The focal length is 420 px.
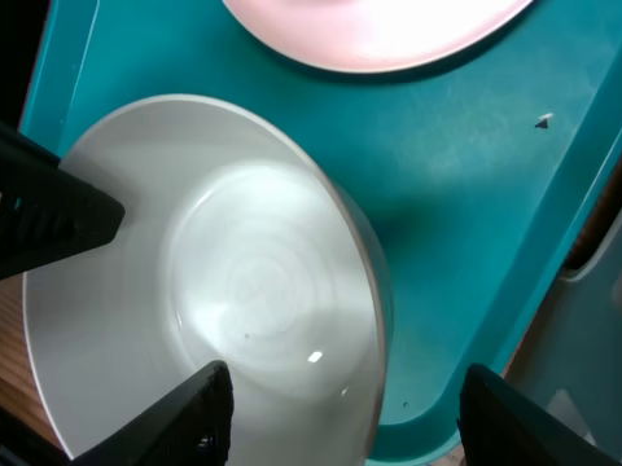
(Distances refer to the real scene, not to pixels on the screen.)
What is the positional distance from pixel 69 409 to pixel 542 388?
0.547 ft

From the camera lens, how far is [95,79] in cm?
26.4

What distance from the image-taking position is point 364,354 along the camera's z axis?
139 mm

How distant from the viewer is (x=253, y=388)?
0.518 feet

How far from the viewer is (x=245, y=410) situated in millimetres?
155

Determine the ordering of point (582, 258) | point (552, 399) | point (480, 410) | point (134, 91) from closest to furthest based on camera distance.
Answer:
point (480, 410) < point (552, 399) < point (582, 258) < point (134, 91)

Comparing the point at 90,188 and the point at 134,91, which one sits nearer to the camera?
the point at 90,188

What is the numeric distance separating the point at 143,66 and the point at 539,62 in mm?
213

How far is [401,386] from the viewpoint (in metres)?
0.21

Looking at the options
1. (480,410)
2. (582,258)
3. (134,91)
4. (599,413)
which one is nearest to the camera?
(480,410)

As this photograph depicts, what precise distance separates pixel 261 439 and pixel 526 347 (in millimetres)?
122

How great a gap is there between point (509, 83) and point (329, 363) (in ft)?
0.48

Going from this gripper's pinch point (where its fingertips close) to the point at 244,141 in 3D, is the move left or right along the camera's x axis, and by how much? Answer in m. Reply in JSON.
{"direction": "left", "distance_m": 0.028}

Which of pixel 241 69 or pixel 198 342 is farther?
pixel 241 69

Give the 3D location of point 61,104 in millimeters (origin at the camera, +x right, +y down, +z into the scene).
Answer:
(-153, -79, 270)

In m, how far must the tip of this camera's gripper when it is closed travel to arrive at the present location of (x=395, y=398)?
0.14

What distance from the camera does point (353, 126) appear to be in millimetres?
210

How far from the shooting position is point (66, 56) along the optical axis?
0.26 meters

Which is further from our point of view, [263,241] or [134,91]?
[134,91]

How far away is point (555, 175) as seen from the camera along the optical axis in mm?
179

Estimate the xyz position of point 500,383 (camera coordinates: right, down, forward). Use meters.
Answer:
(0.037, 0.029, 0.078)

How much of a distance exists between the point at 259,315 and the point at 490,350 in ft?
0.35

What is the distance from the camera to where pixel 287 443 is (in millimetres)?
139

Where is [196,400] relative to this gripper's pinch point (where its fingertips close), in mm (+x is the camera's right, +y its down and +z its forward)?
(-28, -5, -18)

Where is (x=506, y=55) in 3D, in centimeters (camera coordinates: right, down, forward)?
(8.8, -8.1, 18.2)

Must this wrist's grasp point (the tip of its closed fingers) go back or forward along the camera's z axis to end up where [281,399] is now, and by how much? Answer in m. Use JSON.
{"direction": "forward", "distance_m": 0.057}
